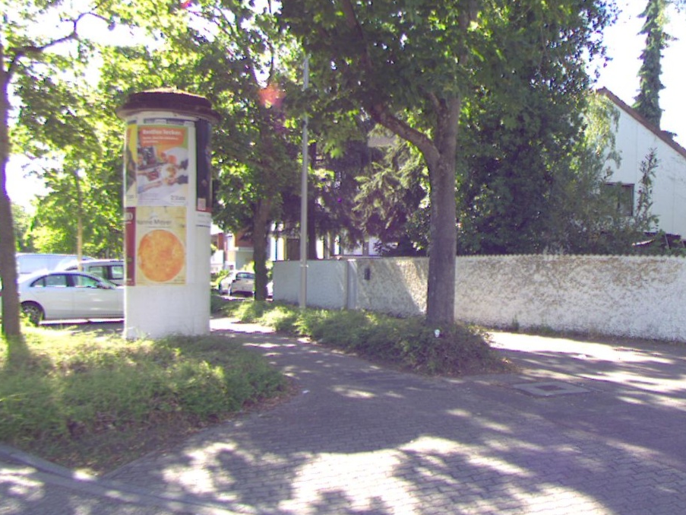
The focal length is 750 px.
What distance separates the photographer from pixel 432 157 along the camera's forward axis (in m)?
10.6

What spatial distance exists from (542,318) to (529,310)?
39cm

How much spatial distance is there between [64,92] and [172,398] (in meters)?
6.99

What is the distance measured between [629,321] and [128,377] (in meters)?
9.95

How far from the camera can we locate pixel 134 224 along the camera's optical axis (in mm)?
12235

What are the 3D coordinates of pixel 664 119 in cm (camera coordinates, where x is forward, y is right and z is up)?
(3512, 1538, 636)

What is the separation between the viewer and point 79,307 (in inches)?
823

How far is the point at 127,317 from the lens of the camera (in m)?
12.3

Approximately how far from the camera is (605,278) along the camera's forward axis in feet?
46.6

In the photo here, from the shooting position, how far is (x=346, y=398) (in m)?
8.16

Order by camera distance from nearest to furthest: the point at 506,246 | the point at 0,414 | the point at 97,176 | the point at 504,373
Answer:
1. the point at 0,414
2. the point at 504,373
3. the point at 506,246
4. the point at 97,176

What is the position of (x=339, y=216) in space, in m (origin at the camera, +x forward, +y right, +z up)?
(31.03, -0.10, 1.63)

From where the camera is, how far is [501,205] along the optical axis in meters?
16.3

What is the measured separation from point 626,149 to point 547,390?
77.1 ft

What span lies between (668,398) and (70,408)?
6.01 metres

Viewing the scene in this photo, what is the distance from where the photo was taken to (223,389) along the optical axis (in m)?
7.66

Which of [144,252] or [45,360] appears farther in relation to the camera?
[144,252]

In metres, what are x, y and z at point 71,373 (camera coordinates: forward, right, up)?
(7.79, -2.71, -1.12)

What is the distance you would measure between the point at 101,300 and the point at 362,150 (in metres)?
13.3

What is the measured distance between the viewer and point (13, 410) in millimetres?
6626

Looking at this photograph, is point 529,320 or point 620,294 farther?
point 529,320

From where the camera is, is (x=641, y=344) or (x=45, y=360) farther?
(x=641, y=344)

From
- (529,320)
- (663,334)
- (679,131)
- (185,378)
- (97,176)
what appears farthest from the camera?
(679,131)
